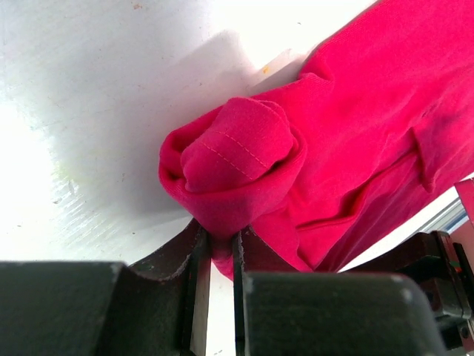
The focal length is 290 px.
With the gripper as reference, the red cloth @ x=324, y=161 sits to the right.
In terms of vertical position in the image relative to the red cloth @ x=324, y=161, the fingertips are further down.
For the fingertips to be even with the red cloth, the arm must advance 3.0 centimetres.
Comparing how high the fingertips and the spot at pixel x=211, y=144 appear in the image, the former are lower.
